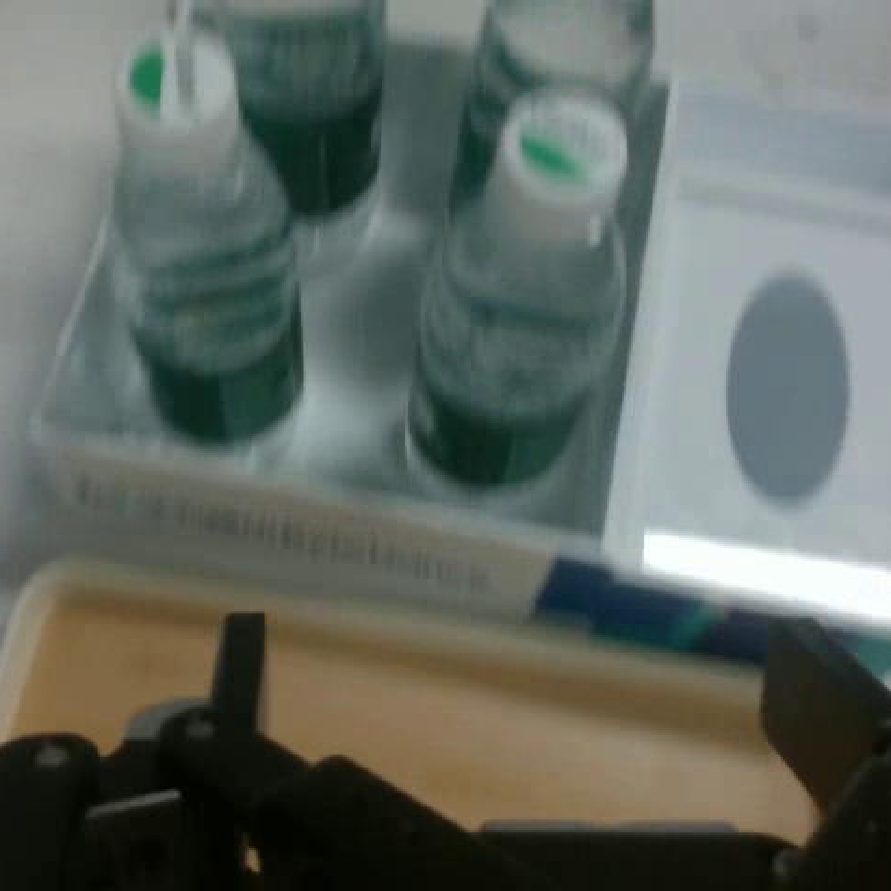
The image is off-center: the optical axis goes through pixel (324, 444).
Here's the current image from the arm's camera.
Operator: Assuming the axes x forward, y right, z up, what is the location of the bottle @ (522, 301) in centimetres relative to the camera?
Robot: (31.0, 5.5, 3.9)
